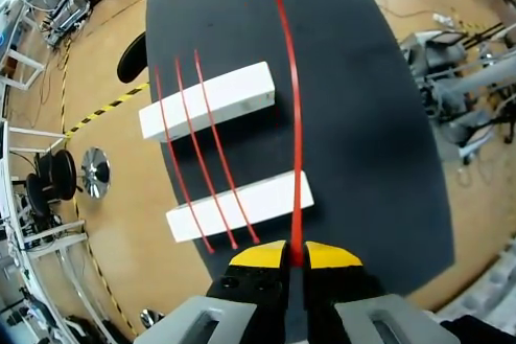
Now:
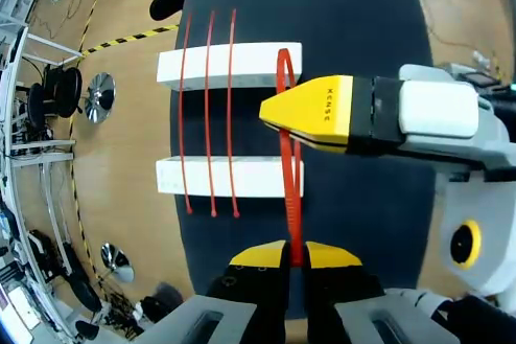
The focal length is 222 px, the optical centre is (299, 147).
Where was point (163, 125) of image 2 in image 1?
[163, 181]
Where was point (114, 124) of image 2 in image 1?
[116, 194]
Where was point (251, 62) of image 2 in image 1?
[225, 93]
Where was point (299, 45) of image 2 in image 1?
[264, 64]
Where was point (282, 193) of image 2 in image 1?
[292, 208]
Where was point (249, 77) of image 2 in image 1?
[228, 109]
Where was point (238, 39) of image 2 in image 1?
[207, 76]
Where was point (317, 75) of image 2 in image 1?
[290, 86]
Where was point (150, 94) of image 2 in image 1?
[142, 154]
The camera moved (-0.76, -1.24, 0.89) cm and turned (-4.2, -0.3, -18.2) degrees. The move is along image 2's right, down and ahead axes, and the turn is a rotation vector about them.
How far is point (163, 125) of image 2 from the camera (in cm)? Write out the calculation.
Match in image 1: (163, 181)
Lens distortion: too large to triangulate
Depth ≈ 117.9 cm
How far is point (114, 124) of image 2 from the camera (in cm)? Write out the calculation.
Match in image 1: (116, 194)
Lens distortion: too large to triangulate
Depth ≈ 113.3 cm
